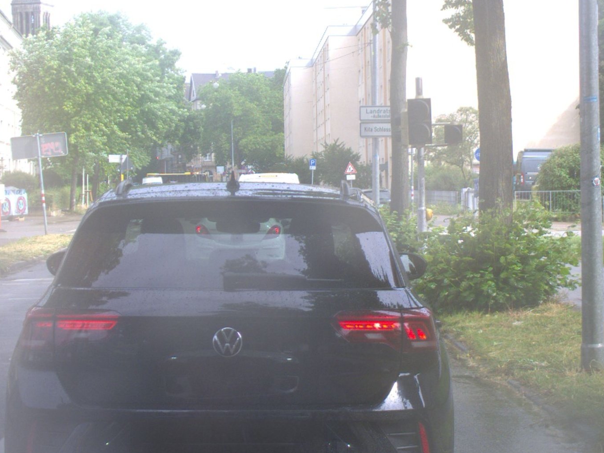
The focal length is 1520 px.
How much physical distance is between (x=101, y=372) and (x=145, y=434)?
0.27m

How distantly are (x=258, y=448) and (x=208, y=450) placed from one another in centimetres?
18

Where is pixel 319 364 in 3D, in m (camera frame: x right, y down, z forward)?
(0.07, 0.50, 5.57)

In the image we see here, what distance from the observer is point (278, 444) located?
5375 millimetres

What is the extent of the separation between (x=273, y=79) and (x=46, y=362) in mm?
29551

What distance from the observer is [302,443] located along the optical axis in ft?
17.7

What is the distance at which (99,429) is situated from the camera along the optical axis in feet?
17.7

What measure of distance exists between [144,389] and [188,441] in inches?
9.7

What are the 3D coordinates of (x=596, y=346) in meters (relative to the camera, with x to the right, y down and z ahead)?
(2.65, 1.08, 13.79)

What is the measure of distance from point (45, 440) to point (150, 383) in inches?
18.1

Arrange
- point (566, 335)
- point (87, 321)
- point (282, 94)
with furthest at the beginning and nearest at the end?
point (282, 94)
point (566, 335)
point (87, 321)

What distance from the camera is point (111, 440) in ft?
18.0

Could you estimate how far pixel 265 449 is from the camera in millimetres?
5378

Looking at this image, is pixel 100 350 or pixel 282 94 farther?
pixel 282 94

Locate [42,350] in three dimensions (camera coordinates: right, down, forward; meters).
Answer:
(-0.93, 0.44, 5.46)

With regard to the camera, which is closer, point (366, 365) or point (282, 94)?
point (366, 365)

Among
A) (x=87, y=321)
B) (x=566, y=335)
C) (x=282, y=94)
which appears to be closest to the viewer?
(x=87, y=321)

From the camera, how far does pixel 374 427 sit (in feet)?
18.0

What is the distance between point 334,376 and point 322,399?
0.33 feet

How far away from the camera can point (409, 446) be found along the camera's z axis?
5.54m

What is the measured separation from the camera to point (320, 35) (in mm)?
34626

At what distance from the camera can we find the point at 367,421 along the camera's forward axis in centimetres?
548

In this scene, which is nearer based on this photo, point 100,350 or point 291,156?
point 100,350
